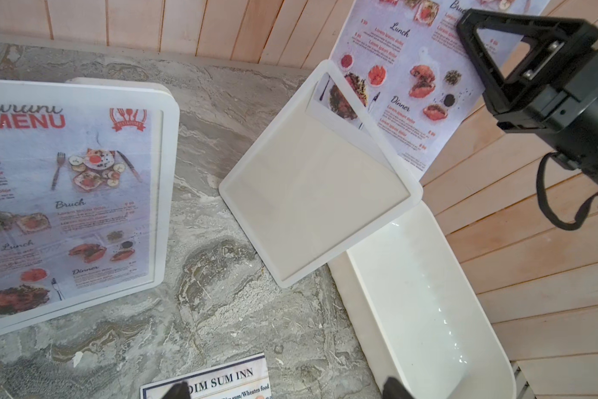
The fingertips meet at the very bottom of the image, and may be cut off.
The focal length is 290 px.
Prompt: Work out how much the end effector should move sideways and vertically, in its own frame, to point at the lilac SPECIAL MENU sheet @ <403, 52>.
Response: Move 10.6 cm right and 10.2 cm up.

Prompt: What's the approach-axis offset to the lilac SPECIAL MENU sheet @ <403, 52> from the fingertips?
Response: 23.5 cm along the approach axis.

